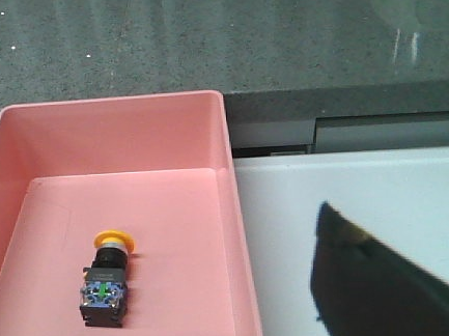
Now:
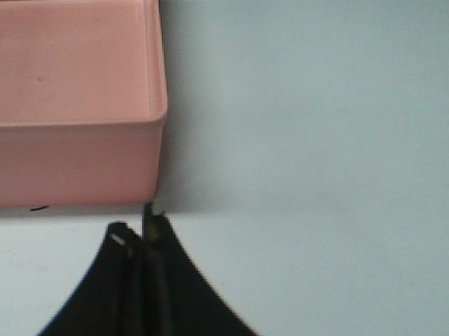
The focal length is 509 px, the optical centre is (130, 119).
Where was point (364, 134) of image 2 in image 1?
out of view
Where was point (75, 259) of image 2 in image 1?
out of view
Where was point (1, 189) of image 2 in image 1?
out of view
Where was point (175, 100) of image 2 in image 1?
[264, 308]
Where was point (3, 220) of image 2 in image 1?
out of view
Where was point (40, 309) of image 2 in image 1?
out of view
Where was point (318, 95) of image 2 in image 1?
hidden
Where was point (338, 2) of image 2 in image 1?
[433, 175]
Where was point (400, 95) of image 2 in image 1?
out of view
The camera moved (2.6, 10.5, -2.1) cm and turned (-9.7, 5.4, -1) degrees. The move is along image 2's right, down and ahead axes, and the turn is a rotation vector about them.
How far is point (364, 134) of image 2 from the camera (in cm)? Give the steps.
Match in image 1: out of view, so can't triangulate
Depth by eye ≈ 45.2 cm
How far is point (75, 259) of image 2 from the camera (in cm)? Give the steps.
Match in image 1: out of view, so can't triangulate
Depth by eye ≈ 37.4 cm
